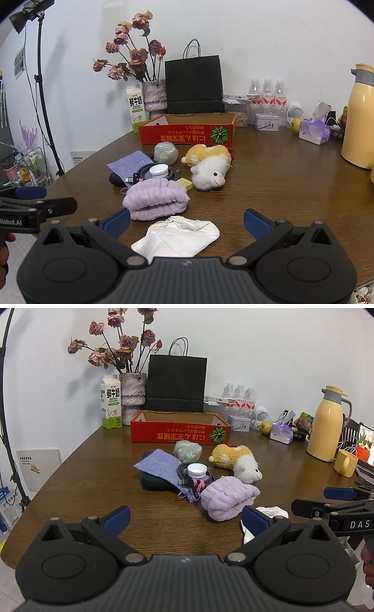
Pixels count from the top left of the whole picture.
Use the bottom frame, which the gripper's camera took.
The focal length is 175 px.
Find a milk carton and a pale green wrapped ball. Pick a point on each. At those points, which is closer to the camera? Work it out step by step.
Milk carton: at (111, 403), depth ≈ 65.5 cm
Pale green wrapped ball: at (187, 450), depth ≈ 40.4 cm
Comparison: 40.4 < 65.5
Closer to the camera: pale green wrapped ball
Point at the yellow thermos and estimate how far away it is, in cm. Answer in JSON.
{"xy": [327, 425], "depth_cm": 51.6}
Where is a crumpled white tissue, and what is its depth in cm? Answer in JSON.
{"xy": [272, 511], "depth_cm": 26.5}
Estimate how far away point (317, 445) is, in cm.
56.5
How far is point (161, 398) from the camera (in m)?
0.73
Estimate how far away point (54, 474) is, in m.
0.34
